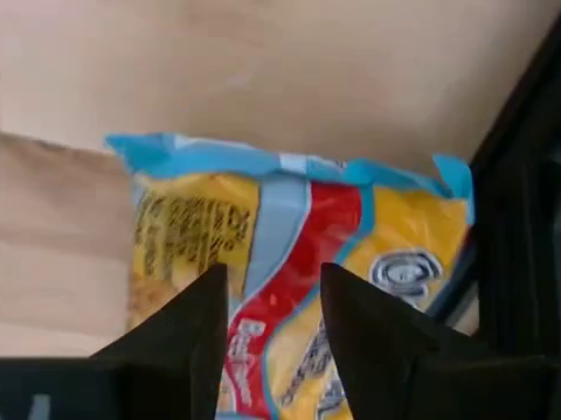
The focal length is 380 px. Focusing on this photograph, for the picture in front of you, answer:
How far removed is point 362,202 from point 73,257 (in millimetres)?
118

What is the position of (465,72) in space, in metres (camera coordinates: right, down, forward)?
(0.063, -0.047, 0.137)

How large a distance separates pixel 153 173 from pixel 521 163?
11.6 centimetres

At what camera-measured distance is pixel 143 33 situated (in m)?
0.11

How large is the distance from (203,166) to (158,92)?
0.04 metres

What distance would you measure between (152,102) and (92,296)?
3.67 inches

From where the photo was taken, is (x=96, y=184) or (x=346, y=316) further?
(x=96, y=184)

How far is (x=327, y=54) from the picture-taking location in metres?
0.13

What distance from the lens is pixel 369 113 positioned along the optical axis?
139 mm

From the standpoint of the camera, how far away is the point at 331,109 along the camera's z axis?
0.14 meters

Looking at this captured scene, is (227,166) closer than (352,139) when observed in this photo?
Yes

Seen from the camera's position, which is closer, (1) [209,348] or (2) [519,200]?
(1) [209,348]

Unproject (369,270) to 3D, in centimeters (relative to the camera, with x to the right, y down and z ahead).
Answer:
(2.7, 1.9, 12.0)

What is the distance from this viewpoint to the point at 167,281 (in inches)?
4.34

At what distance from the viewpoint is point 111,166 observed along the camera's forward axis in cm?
13.4

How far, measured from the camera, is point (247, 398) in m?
0.14

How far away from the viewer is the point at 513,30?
132mm
